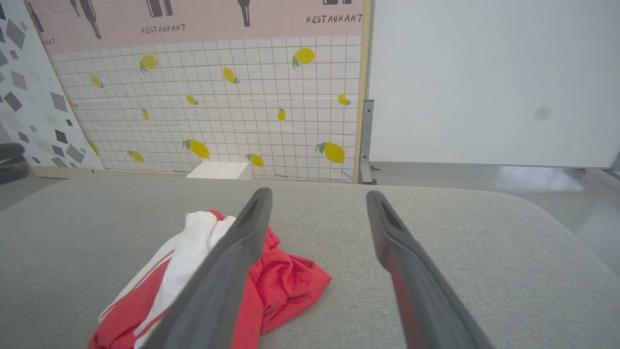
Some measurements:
(1) Figure out whether the spot at pixel (x=423, y=30) or the spot at pixel (x=384, y=314) is nearer the camera.
Solution: spot at pixel (x=384, y=314)
(2) What's the camera depth reading for the spot at pixel (x=366, y=177) in inches?
Solution: 41.5
(3) What depth does the camera see the spot at pixel (x=349, y=132) at in inches?
Solution: 36.6
(4) How far do you reckon the spot at pixel (x=349, y=132) is from the spot at pixel (x=523, y=19) in inches?
Solution: 29.2
